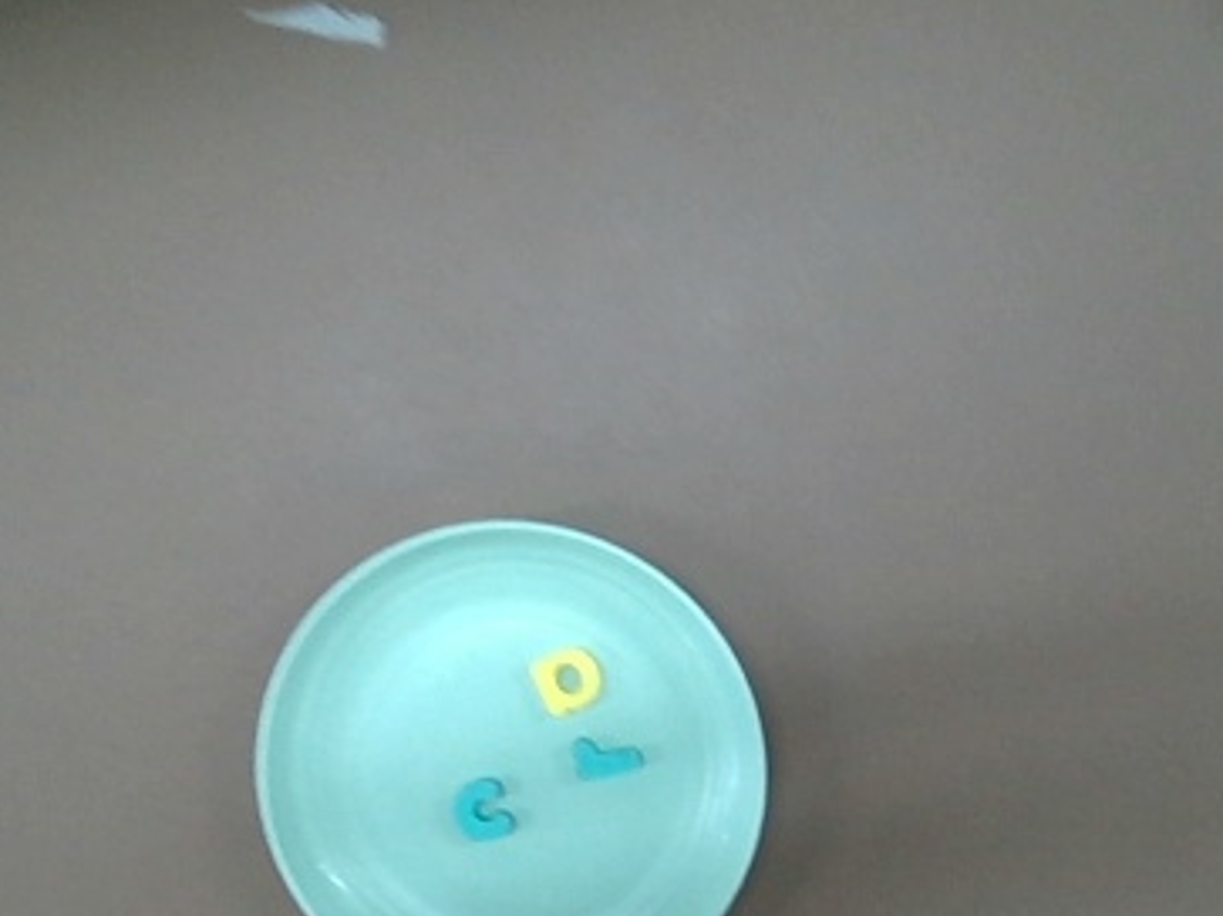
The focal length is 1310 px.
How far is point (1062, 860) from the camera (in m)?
0.52
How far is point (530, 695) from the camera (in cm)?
52.1
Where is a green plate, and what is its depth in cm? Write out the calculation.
Location: (510, 779)
Edges: (257, 771), (763, 771)
Span in the image = 763 - 257 = 506 px
Real span ~ 19.7 cm
Distance = focal length * real span / span in the image = 1310 * 19.7 / 506 = 51.0 cm
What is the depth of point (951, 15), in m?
0.49
